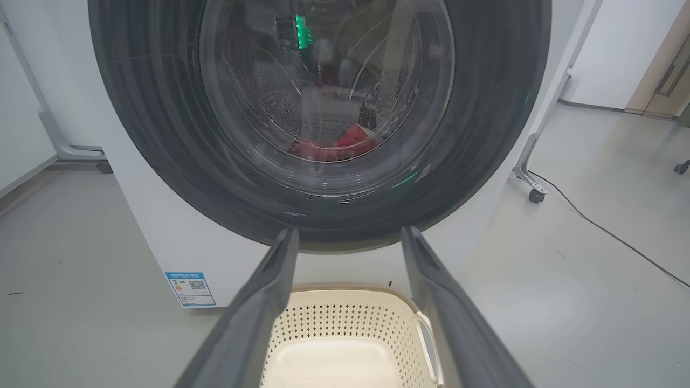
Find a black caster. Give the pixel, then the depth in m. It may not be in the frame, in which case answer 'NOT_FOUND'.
(535, 195), 1.025 m
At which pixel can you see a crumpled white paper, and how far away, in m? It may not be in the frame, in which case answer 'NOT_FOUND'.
NOT_FOUND
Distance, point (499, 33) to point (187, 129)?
0.377 m
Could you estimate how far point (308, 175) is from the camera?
0.407 m
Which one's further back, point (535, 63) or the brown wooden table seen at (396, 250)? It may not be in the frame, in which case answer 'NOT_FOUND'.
NOT_FOUND
